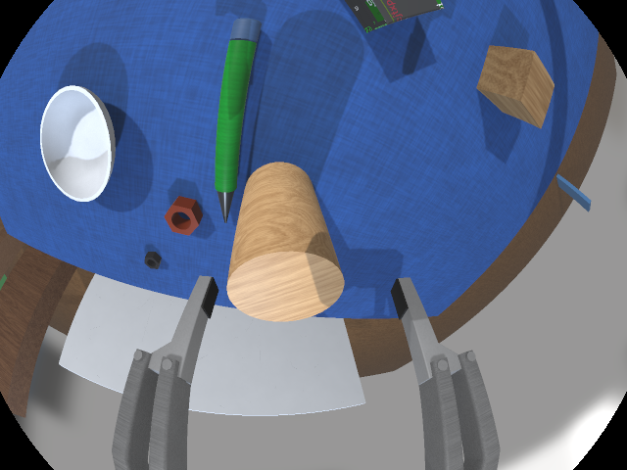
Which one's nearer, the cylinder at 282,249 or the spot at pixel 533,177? cylinder at 282,249
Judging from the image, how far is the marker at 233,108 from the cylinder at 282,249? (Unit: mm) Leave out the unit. 87
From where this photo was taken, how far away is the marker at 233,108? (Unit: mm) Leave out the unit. 102
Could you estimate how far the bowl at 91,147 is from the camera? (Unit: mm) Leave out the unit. 94
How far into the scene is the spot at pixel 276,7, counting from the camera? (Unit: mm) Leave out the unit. 75
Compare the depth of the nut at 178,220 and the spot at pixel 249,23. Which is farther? nut at 178,220
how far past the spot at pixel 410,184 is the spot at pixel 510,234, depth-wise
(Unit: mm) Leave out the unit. 86
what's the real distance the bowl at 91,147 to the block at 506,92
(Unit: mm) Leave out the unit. 313
